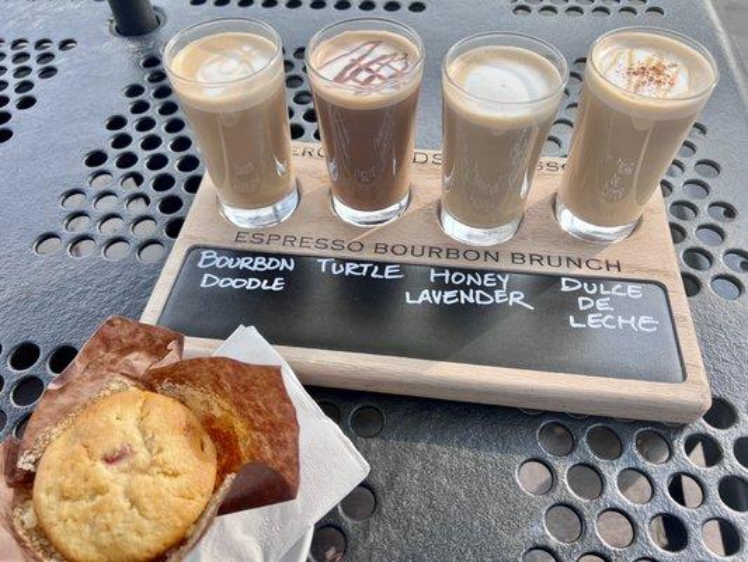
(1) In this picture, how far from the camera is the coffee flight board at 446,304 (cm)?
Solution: Depth: 44.6 cm.
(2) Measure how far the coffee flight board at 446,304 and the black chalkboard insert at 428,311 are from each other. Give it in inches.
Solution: Close to 0.4 in.
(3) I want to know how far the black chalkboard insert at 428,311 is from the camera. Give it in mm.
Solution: Close to 444 mm.
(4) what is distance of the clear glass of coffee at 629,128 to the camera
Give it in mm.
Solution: It's roughly 427 mm from the lens.
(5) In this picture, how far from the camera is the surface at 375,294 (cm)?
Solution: Estimated at 45.2 cm.
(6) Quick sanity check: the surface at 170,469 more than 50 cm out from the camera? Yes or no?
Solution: No.
